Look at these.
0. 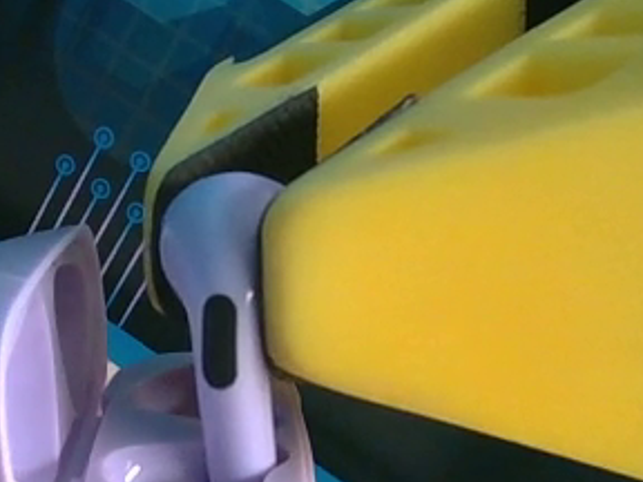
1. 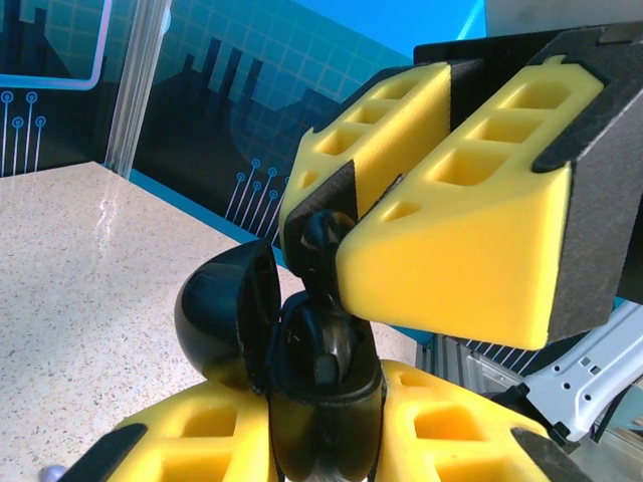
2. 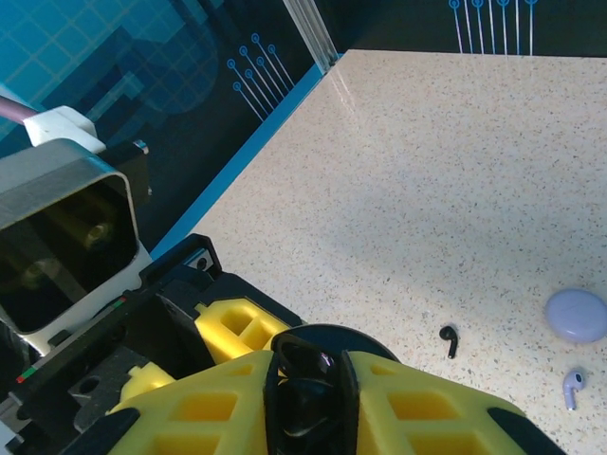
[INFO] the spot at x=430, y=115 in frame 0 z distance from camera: 76 millimeters
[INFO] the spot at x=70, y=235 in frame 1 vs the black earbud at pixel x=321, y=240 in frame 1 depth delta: 478 millimeters
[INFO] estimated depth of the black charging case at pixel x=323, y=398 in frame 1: 62 millimeters
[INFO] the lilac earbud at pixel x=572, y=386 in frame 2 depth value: 313 millimeters
